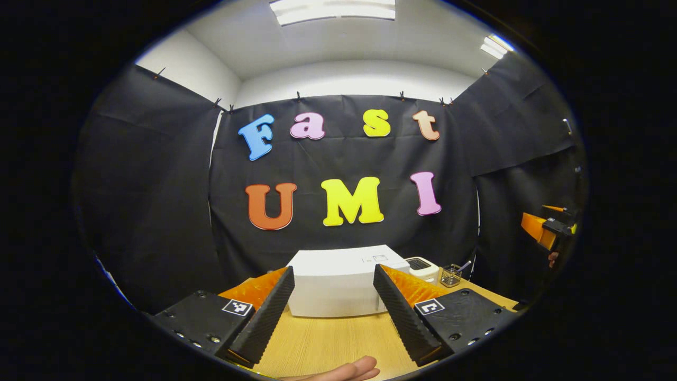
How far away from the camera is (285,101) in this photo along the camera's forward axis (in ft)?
3.480

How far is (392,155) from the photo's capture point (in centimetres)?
98.5

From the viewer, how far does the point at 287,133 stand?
1.009 meters

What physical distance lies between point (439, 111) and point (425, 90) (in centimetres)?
31.0

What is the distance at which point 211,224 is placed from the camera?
80.9cm

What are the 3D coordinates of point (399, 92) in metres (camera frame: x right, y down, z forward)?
(0.518, -0.937, 1.096)

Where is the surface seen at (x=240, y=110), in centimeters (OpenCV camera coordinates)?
(-72.9, -70.9, 100.3)

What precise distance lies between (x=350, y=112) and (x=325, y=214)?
779mm

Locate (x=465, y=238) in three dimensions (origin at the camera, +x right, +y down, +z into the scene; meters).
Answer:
(0.819, 0.333, 0.801)

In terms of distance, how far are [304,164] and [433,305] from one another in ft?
3.208

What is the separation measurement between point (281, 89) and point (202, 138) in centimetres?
96.6

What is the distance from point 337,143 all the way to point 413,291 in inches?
39.63

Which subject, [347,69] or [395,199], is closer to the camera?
[395,199]

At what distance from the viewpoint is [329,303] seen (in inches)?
16.45

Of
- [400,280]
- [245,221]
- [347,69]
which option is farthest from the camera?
[347,69]

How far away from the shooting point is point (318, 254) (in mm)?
632

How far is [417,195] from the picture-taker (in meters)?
0.899

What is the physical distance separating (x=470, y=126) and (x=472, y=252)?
101.9cm

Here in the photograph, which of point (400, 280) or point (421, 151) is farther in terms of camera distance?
point (421, 151)

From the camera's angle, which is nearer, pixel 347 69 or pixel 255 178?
pixel 255 178

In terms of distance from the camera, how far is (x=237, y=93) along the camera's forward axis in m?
1.399

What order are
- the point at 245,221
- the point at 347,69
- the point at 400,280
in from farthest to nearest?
the point at 347,69
the point at 245,221
the point at 400,280

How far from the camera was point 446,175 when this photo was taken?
91.6 centimetres
